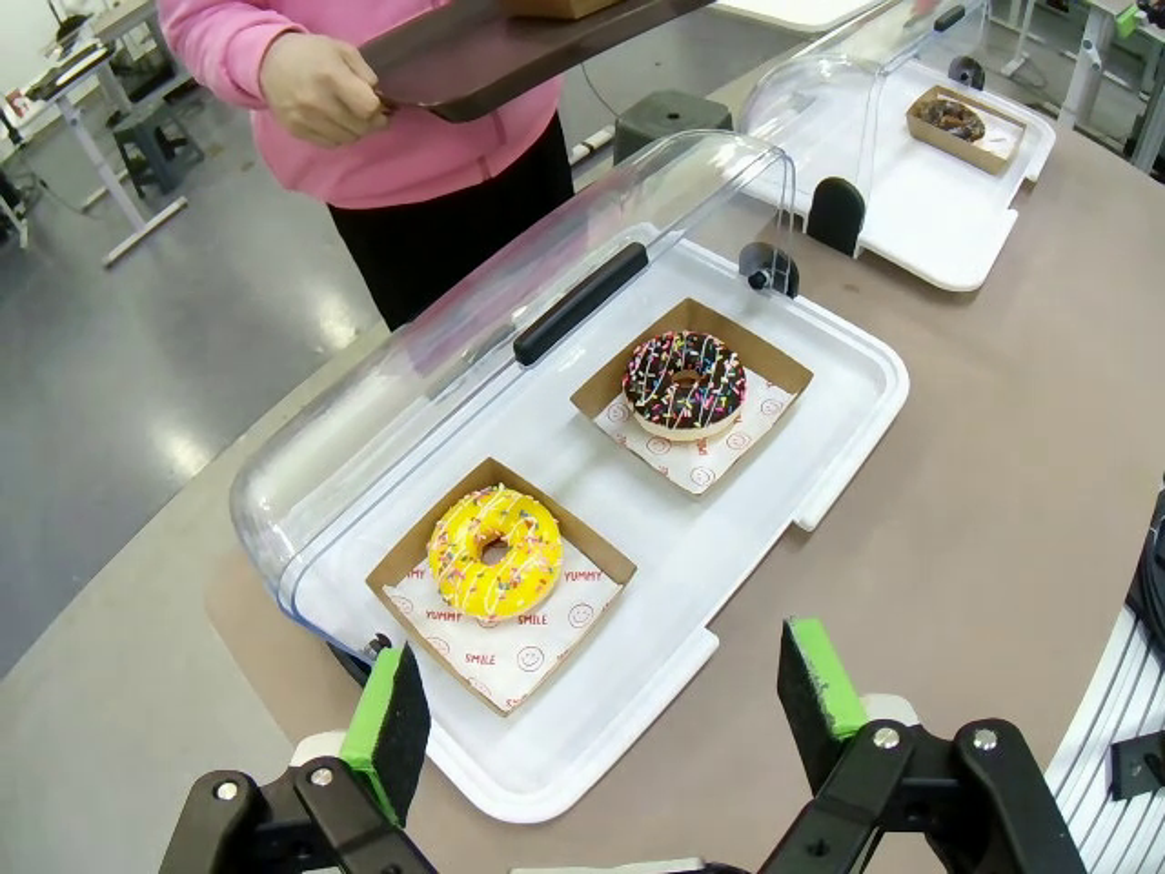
<question>If objects in the photo were listed from top to bottom, which of the sprinkled donut at (x=681, y=377) or the yellow donut at (x=499, y=514) would come later?</question>
<answer>the yellow donut</answer>
<question>Starting above the sprinkled donut at (x=681, y=377), does the gripper need to move left in the image to reach the yellow donut at (x=499, y=514)?</question>
<answer>yes</answer>
<question>If someone pokes the right side of the sprinkled donut at (x=681, y=377) from the camera's perspective, does it slide closer or farther with respect to the yellow donut at (x=499, y=514)?</question>
<answer>closer</answer>
<question>In image coordinates where y increases downward, which object has the smaller y value: the yellow donut at (x=499, y=514) or the sprinkled donut at (x=681, y=377)?</question>
<answer>the sprinkled donut</answer>
